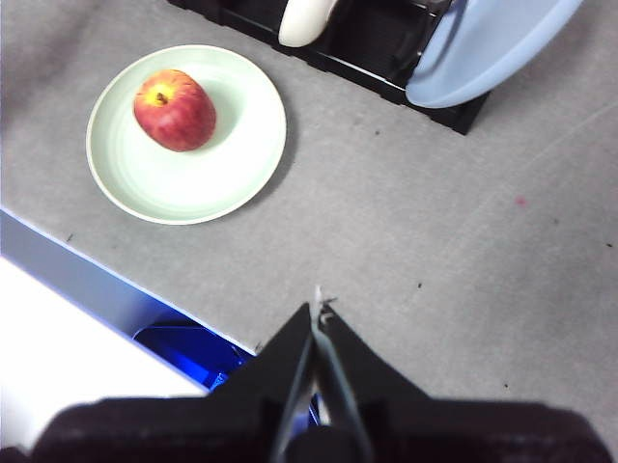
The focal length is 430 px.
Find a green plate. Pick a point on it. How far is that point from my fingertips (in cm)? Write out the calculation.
Where the fingertips would meet: pixel (316, 314), depth ≈ 13.4 cm
Green plate: pixel (161, 185), depth ≈ 44.9 cm
Ahead = object depth − fingertip depth = 44.9 − 13.4 = 31.5 cm
Right of the fingertips ≈ -15.9 cm
Down from the fingertips ≈ -7.2 cm
Total distance = √(ahead² + right² + down²) = √(31.5² + (-15.9)² + (-7.2)²) = 36.0 cm
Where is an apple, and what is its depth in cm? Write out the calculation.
Position in the image: (175, 111)
Opposite edges: (151, 136), (200, 87)
Apparent span = √((200 − 151)² + (136 − 87)²) = 69 px
Real span ≈ 6.5 cm
Distance = focal length × real span / apparent span = 430 × 6.5 / 69 = 40.5 cm
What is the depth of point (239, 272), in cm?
42.6
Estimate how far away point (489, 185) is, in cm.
44.1
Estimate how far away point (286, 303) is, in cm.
41.6
